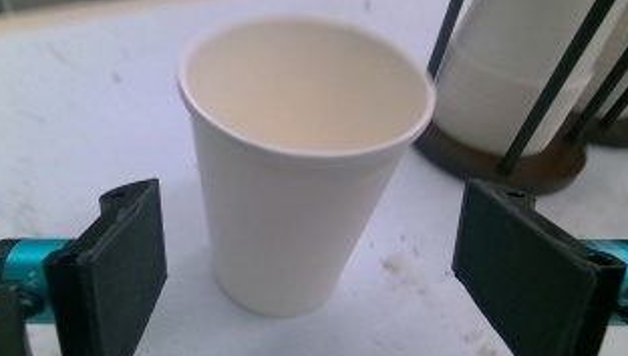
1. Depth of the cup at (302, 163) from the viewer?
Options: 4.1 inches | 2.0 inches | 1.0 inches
4.1 inches
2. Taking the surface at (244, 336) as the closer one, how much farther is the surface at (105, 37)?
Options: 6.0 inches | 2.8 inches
6.0 inches
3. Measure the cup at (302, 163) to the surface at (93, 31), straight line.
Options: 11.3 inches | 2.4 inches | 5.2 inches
11.3 inches
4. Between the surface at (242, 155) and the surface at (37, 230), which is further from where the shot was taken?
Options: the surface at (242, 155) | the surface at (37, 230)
the surface at (37, 230)
